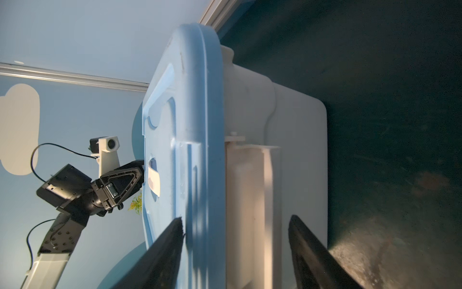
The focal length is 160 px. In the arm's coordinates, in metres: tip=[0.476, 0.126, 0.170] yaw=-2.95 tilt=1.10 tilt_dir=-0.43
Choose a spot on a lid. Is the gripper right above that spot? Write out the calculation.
Lid: at (183, 125)
Spot straight below the gripper: (230, 224)
Offset right in the picture ≈ 0.003 m
Offset up in the picture ≈ 0.052 m
Picture right, in the arm's axes = (cos(yaw), sin(yaw)) = (cos(-2.95), sin(-2.95)) = (-0.982, -0.190)
Picture up, in the arm's axes = (-sin(yaw), cos(yaw)) = (0.190, -0.982)
Move = offset right × picture right + offset up × picture up = 0.003 × (-0.982, -0.190) + 0.052 × (0.190, -0.982) = (0.007, -0.052) m
New position = tip + move = (0.476, 0.126) + (0.007, -0.052) = (0.483, 0.074) m
Length of the move = √(0.007² + (-0.052)²) = 0.052 m
Lined up (within 0.02 m)? 0.052 ≥ 0.02, so no
